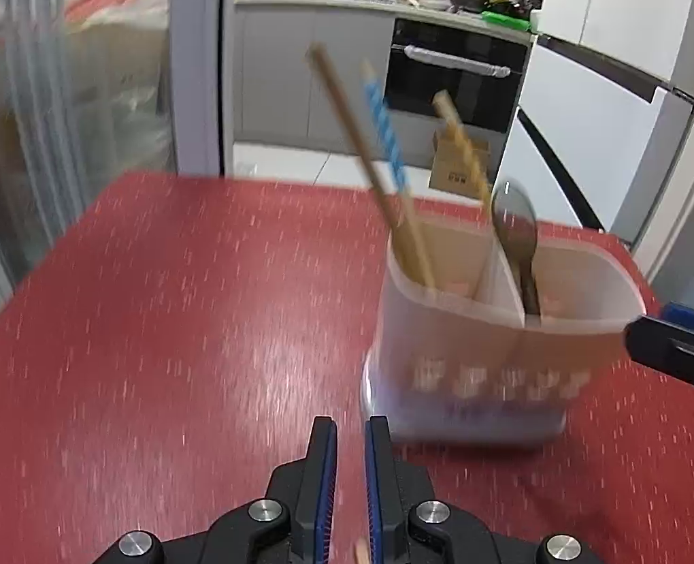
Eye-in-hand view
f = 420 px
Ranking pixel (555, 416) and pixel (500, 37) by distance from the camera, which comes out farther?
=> pixel (500, 37)
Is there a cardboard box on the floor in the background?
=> Yes
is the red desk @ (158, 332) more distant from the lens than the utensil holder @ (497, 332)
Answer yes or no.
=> yes
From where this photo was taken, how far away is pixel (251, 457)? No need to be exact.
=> 254 mm
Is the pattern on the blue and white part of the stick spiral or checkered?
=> Spiral
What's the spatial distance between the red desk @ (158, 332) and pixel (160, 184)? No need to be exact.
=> 290 mm
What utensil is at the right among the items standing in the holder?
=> Spoon
